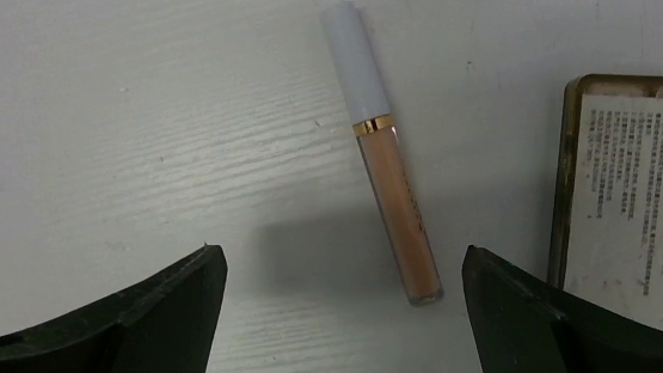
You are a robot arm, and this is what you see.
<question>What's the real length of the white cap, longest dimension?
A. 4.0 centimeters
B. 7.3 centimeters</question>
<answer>A.</answer>
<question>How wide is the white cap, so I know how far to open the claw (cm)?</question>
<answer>1.3 centimeters</answer>
